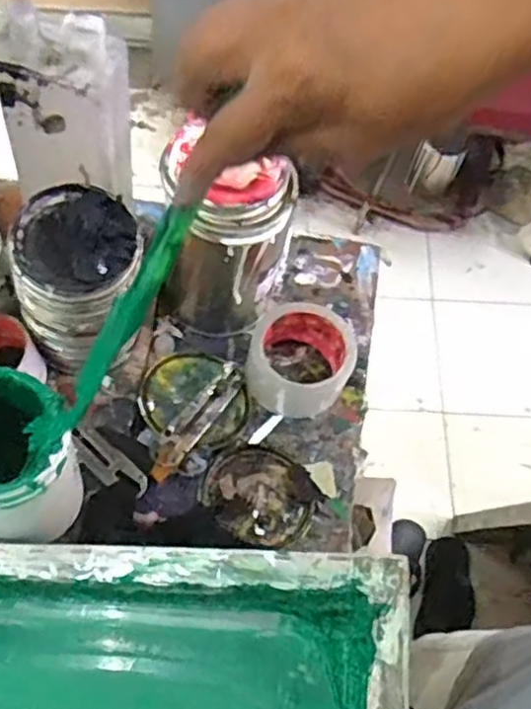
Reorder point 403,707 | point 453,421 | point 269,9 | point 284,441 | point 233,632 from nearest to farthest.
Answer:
1. point 269,9
2. point 403,707
3. point 233,632
4. point 284,441
5. point 453,421

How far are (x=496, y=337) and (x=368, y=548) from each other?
45.37 inches

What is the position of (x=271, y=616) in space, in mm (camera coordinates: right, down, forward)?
(5, 186, 474)

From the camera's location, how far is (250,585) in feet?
1.492

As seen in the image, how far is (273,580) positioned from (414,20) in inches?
12.48

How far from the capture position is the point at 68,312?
0.555m

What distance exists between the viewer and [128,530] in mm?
572

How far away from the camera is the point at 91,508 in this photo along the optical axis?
57.3 centimetres

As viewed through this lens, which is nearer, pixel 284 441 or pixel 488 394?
pixel 284 441

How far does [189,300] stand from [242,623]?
0.341m

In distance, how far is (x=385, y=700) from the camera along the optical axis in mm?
401

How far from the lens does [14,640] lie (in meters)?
0.485

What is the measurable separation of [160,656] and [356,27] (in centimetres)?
39.4

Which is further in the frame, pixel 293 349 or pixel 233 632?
pixel 293 349

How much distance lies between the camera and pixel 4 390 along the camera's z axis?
0.475 m

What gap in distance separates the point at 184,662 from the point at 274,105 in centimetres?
35.8

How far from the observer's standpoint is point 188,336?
0.700m

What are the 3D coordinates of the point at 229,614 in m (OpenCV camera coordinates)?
(-0.025, 0.188, 0.480)

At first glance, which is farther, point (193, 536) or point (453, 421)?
point (453, 421)

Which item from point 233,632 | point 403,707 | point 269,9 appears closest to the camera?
point 269,9

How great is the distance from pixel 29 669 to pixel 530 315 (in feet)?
5.348

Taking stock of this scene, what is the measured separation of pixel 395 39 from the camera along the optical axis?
313 mm

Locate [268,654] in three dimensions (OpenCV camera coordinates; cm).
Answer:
(0.3, 20.8, 46.0)
